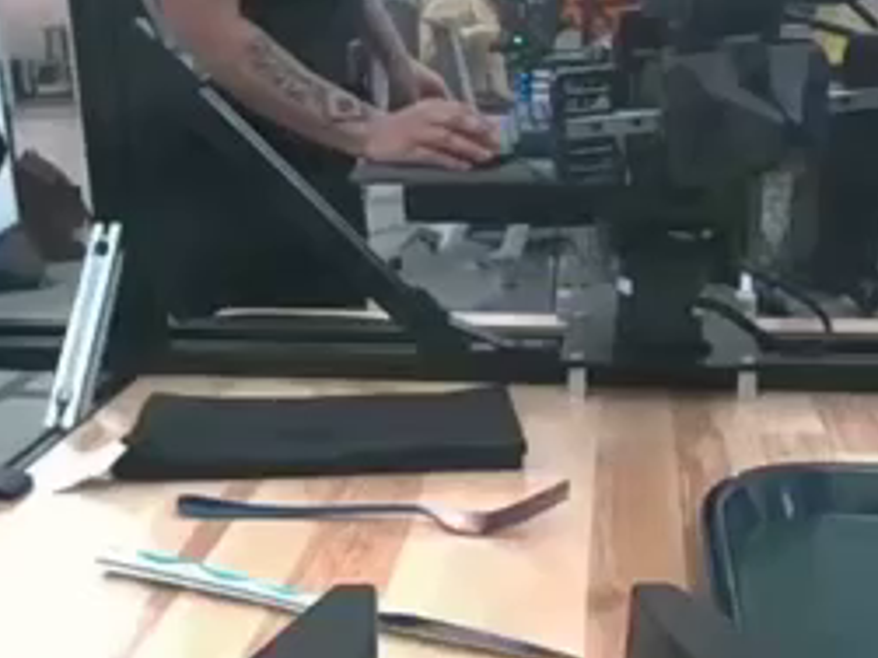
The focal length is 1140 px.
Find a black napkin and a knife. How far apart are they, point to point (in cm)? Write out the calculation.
Black napkin: pixel (204, 439), depth ≈ 65.1 cm
Knife: pixel (152, 565), depth ≈ 50.9 cm
Difference across the image ≈ 5.5 cm
Depth difference = 65.1 - 50.9 = 14.2 cm
Straight-line distance = √(difference across the image² + depth difference²) = √(5.5² + 14.2²) = 15.2 cm
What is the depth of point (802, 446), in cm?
63.6
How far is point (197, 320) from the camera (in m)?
0.817
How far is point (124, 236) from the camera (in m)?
0.766
